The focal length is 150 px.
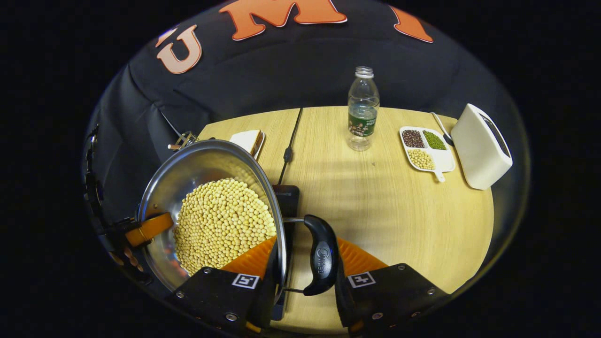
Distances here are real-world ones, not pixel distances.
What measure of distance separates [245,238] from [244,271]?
0.294 feet

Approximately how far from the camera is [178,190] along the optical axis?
7.41 inches

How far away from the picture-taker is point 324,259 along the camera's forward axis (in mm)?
89

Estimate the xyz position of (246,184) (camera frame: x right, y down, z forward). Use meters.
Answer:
(-0.074, 0.019, 0.192)

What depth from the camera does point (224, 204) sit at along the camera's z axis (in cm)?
18.2

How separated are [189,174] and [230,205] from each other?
9.4cm

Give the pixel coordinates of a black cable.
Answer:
[288, 149]

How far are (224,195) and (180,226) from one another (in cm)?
11.3

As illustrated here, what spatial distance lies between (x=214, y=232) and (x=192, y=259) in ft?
0.246

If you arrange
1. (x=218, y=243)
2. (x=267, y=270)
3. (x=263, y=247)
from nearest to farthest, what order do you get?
(x=267, y=270) → (x=263, y=247) → (x=218, y=243)

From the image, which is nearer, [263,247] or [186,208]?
[263,247]

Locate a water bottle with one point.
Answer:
(362, 111)

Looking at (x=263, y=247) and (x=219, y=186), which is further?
(x=219, y=186)

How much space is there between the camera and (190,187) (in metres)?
0.201

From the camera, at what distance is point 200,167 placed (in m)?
0.188

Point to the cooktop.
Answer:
(288, 197)

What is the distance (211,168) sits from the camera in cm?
19.0

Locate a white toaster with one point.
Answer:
(481, 145)

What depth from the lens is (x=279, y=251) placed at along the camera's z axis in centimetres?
9.4

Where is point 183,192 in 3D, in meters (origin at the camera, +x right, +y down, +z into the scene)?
(-0.200, 0.038, 0.195)

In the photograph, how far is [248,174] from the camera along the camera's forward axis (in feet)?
0.556
